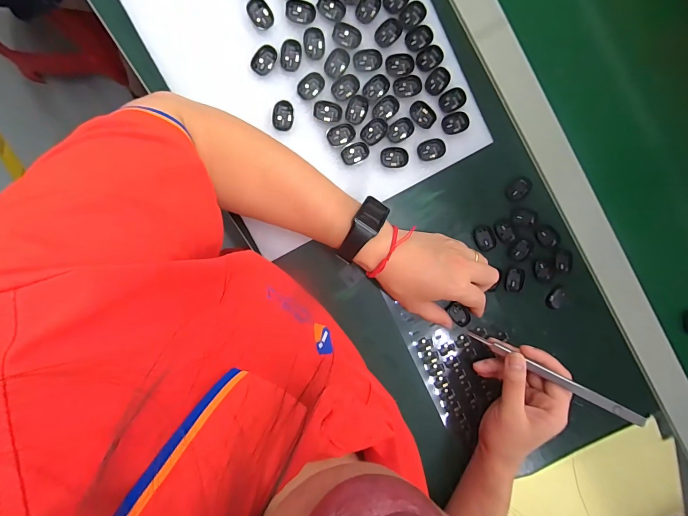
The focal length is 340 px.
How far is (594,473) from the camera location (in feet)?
1.391

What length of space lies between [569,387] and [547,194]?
0.194 m

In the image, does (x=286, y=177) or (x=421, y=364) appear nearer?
(x=286, y=177)

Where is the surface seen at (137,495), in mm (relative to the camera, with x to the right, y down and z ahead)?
(-72, 83, 119)

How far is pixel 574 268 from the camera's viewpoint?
1.242 ft

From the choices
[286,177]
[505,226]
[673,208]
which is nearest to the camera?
[286,177]

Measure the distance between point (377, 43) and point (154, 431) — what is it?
0.350 metres

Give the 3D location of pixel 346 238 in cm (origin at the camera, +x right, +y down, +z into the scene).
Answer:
(0.2, -1.7, 29.5)

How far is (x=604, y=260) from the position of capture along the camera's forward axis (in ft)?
1.240

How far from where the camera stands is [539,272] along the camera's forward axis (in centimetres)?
37.4

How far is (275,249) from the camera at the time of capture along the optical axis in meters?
0.341

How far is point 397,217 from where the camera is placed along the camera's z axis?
351mm

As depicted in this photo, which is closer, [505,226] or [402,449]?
[402,449]

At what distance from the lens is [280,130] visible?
1.087 ft

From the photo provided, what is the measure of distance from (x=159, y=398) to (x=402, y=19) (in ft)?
1.204

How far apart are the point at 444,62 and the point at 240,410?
0.348 meters

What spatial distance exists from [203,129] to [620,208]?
3.926ft

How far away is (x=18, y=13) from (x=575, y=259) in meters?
1.021

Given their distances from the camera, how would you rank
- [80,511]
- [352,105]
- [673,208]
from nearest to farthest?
[80,511], [352,105], [673,208]

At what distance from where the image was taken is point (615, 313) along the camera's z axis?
0.385 meters

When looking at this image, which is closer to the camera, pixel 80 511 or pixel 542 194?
pixel 80 511

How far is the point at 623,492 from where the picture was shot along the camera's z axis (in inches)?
16.48

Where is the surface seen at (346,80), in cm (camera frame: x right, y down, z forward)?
(0.2, -17.1, 33.0)
